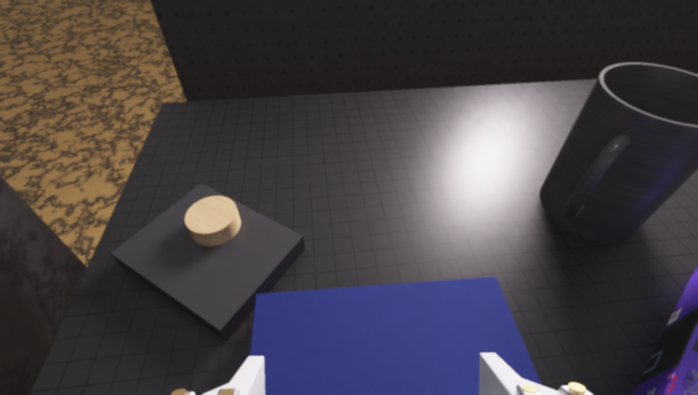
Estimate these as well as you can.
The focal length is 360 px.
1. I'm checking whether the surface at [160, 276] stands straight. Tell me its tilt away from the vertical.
90°.
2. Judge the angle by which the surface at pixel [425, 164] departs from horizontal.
0°.
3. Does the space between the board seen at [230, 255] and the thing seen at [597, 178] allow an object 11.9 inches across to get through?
No.
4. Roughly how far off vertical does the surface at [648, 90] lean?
1°.
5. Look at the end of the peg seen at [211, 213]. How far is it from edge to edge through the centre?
1.6 inches.
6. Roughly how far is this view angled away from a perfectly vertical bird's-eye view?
44°.
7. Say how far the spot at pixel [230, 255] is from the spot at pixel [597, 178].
11.1 inches.
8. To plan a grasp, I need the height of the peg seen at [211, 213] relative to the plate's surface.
0.6 inches.
